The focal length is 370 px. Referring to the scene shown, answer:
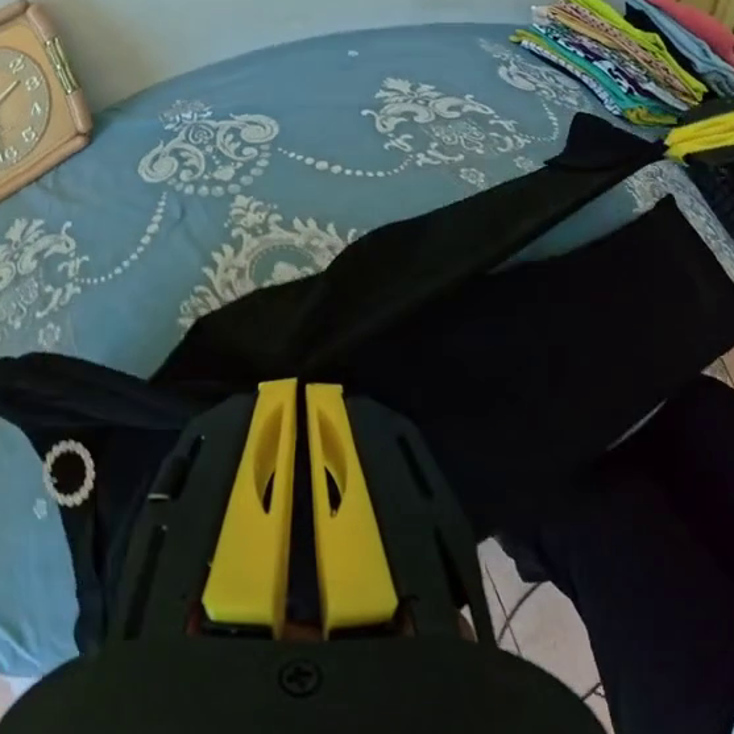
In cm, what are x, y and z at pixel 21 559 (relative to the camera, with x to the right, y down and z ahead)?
(-44.6, 25.1, 30.2)

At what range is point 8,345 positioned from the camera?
0.41 metres

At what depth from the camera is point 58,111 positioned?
0.51 metres

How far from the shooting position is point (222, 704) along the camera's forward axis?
0.04 metres

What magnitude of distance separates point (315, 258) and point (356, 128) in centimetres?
31.7

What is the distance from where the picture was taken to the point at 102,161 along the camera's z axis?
56.8cm

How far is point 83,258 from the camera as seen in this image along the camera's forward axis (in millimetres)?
479

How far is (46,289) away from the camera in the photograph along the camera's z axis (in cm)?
45.5

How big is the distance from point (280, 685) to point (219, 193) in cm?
63.5

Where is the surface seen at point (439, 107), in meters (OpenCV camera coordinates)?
(0.166, -0.525, 0.655)

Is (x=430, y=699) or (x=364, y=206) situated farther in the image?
(x=364, y=206)

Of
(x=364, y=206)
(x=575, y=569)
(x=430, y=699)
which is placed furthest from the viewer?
(x=364, y=206)

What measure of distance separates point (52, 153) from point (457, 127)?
2.841 ft

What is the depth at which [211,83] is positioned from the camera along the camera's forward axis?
670mm

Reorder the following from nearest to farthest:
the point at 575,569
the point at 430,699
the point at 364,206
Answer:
the point at 430,699, the point at 575,569, the point at 364,206

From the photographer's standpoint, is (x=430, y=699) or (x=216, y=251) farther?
(x=216, y=251)

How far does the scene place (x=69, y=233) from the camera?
0.50 metres

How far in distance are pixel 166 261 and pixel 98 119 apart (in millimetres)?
594

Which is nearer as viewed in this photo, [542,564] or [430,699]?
[430,699]

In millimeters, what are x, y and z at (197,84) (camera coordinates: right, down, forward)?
(-364, -679, 671)

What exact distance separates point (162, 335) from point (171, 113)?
561 mm

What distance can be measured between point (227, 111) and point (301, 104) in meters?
0.15

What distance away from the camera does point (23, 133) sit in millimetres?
501
